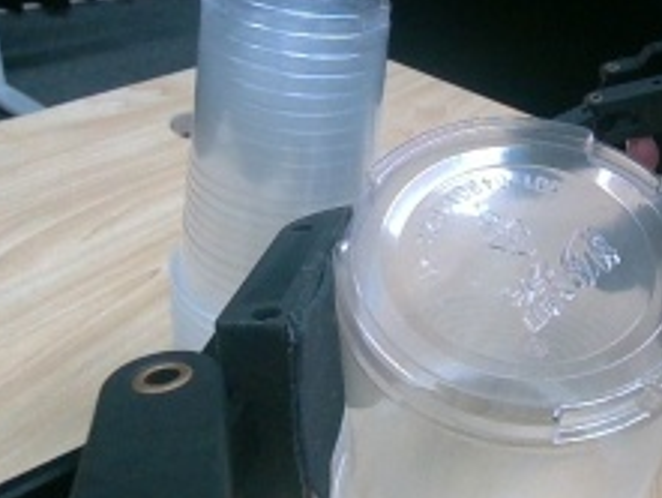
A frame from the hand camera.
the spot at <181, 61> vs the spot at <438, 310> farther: The spot at <181, 61>
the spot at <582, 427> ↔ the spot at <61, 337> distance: 29.2cm
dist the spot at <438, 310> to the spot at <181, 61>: 212.7cm
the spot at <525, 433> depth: 7.3cm
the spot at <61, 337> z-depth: 32.3cm
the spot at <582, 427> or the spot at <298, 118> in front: The spot at <582, 427>
